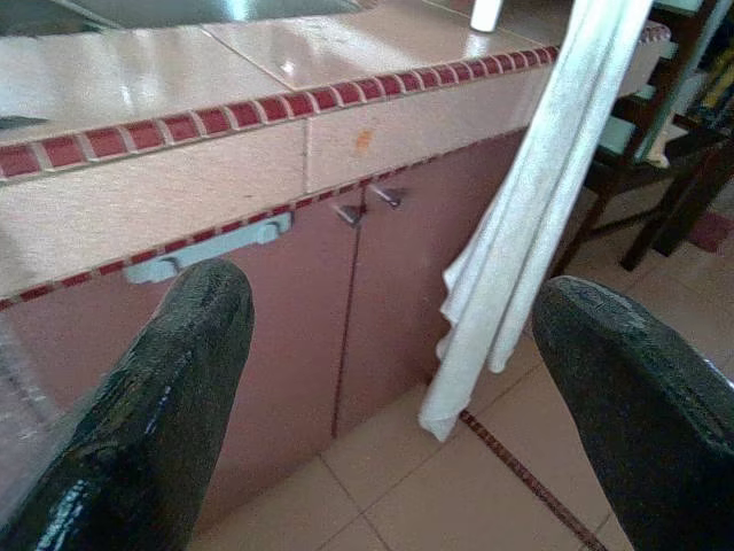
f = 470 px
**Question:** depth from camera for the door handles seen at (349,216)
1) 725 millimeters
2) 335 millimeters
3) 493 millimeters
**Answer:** 3

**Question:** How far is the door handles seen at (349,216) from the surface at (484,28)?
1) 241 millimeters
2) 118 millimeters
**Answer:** 1

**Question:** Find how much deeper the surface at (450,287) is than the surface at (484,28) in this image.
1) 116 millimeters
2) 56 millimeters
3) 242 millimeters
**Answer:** 3

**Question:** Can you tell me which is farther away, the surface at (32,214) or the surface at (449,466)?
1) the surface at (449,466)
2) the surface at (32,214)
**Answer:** 1

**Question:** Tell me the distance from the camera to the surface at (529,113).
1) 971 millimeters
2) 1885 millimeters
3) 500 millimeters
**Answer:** 3

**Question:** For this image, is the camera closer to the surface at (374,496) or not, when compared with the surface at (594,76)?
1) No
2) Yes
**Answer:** 1

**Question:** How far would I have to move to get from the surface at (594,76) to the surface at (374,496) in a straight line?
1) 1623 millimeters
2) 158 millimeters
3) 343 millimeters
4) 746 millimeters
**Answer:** 4

